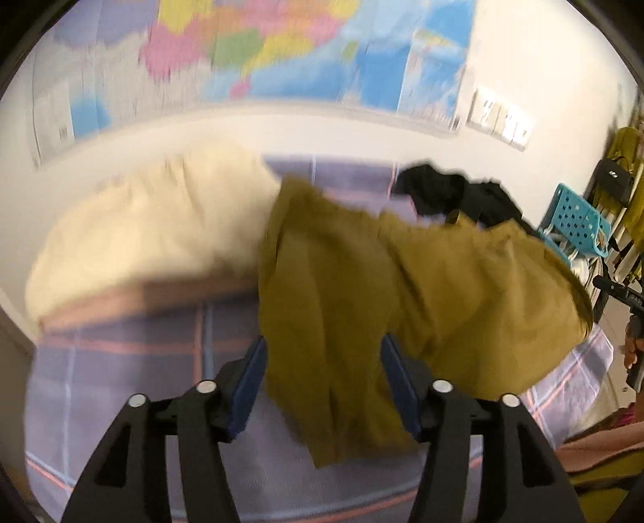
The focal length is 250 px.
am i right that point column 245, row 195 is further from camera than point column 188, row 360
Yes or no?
yes
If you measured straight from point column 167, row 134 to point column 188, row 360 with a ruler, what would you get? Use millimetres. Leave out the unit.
381
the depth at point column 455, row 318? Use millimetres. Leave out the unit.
204
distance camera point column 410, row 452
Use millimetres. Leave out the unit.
154
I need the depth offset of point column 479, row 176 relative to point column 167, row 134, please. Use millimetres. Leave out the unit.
180
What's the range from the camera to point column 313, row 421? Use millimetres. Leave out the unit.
140
